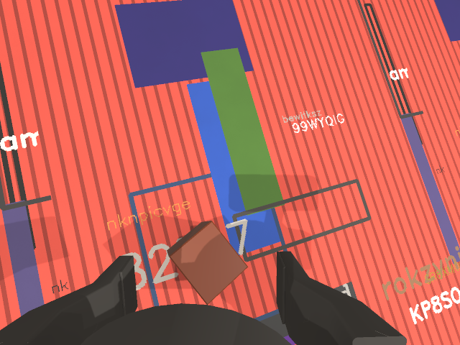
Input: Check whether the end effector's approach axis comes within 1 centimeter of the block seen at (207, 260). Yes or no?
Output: no
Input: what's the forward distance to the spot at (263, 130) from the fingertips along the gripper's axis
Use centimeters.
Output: 16.8 centimeters in the pointing direction.
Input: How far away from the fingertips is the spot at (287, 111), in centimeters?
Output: Roughly 20.9 centimeters.
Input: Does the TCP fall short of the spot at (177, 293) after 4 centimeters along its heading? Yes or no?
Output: yes
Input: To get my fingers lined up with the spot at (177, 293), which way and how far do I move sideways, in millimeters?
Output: It comes to 31 millimeters to the left.
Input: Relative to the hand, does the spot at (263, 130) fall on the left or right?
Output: Hmm, right.
